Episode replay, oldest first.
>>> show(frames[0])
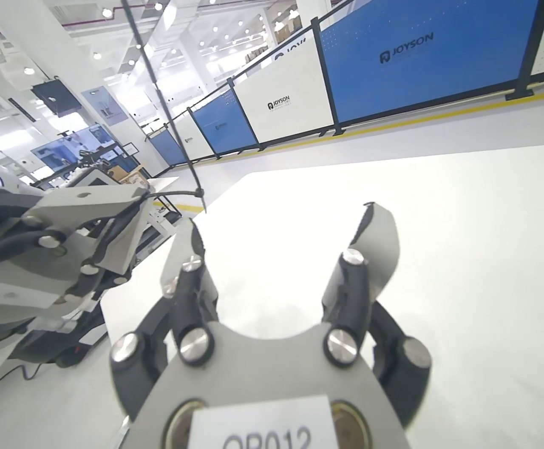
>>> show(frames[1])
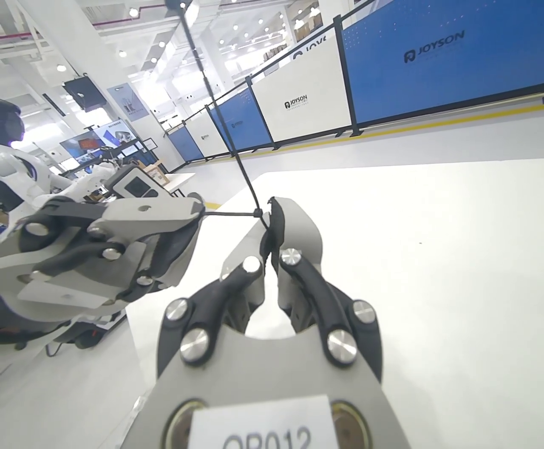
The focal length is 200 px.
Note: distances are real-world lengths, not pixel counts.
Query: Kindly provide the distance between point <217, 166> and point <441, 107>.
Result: The Euclidean distance from point <217, 166> to point <441, 107> measures 3.297 m.
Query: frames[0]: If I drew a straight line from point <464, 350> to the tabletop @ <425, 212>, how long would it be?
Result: From point <464, 350> to the tabletop @ <425, 212> it is 0.183 m.
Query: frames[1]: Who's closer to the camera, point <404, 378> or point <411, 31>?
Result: Looking at point <404, 378> and point <411, 31>, what sits nearer the lens is point <404, 378>.
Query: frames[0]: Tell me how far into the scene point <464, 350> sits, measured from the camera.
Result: Judging by eye, point <464, 350> is 0.163 m from the camera.
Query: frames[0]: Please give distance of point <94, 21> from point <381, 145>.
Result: Point <94, 21> and point <381, 145> are 6.666 m apart.
